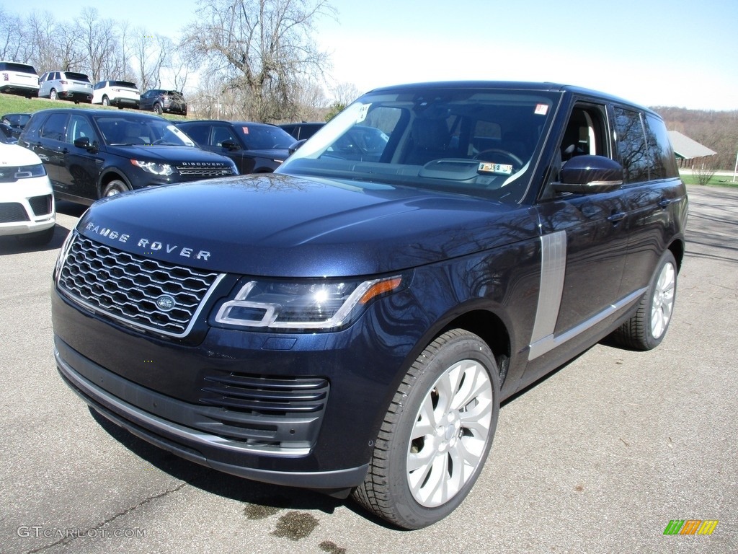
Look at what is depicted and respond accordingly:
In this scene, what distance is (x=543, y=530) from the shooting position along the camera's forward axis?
2.67 metres

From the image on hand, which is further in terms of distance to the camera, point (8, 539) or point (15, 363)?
point (15, 363)

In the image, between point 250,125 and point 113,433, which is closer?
point 113,433

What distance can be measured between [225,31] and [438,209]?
112 feet

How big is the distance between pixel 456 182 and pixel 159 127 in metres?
8.25

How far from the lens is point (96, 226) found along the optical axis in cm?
272

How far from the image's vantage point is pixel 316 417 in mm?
2152

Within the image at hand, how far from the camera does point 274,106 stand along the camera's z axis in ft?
114

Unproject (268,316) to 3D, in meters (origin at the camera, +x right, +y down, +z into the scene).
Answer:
(-0.34, 0.13, 2.14)

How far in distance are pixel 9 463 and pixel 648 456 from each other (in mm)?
3193

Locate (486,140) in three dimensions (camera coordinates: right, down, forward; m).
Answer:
(0.64, -0.74, 3.44)

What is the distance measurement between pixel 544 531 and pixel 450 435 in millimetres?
576

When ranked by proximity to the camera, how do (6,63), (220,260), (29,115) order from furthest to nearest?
1. (6,63)
2. (29,115)
3. (220,260)

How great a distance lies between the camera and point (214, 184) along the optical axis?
3.21 metres

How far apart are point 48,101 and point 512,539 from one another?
41750mm

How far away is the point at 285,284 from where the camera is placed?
7.12ft

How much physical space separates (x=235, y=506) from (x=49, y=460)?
976 mm

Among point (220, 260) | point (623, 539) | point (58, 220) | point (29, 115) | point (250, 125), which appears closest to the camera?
point (220, 260)

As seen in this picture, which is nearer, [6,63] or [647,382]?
[647,382]

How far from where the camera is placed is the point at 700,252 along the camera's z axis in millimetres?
10773

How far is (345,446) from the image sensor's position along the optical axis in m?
2.21

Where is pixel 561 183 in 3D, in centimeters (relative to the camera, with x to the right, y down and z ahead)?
(98, -48, 322)

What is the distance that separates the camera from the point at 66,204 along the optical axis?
1206cm
